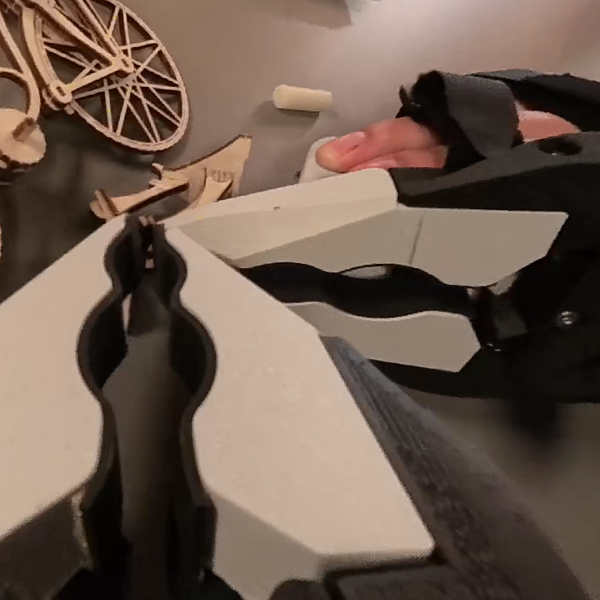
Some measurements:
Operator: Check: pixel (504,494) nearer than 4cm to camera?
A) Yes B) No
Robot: B
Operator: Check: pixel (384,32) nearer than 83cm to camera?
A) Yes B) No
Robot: A
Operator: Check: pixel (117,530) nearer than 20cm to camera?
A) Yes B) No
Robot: A
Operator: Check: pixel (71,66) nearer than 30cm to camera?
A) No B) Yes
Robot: B
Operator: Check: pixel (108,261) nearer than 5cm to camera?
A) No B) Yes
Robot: A
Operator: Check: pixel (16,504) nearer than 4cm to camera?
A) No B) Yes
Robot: A
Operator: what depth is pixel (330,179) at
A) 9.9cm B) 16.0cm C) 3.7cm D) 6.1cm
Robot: B
